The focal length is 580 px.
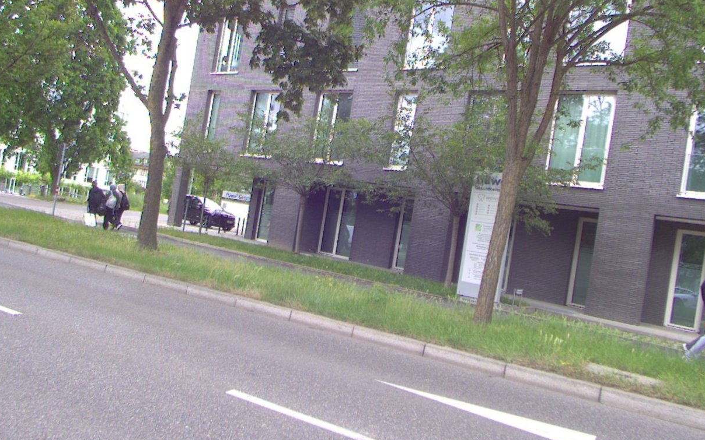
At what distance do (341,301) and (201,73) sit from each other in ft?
66.0

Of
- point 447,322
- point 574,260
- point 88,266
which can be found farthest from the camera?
point 574,260

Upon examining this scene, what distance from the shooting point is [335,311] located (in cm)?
820

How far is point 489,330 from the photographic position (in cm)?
814

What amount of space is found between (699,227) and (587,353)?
422 inches

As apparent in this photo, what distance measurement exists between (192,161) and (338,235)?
637 cm

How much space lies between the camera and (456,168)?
1588cm

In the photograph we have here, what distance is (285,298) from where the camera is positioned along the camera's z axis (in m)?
8.66

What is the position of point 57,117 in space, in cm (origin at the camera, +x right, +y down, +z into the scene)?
(-1736, -582, 3294)

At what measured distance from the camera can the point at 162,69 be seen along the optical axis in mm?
11766

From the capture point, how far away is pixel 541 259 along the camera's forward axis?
18595 mm

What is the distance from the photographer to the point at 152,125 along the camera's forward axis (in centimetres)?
1220

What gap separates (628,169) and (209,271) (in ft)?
39.1

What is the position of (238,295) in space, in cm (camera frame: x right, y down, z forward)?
(-173, 111, 870)

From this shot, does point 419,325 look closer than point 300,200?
Yes

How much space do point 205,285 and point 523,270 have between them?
40.9ft

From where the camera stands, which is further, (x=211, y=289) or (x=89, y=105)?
(x=89, y=105)

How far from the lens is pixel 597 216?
1781 cm

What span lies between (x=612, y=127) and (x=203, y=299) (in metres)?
13.0

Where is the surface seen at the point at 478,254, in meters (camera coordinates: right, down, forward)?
(2.98, 0.81, 13.95)

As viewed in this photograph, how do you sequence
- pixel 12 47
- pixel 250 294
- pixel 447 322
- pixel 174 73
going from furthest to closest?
pixel 12 47
pixel 174 73
pixel 250 294
pixel 447 322

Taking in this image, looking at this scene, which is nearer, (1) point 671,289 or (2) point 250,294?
(2) point 250,294

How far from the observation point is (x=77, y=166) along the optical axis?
34.2 m
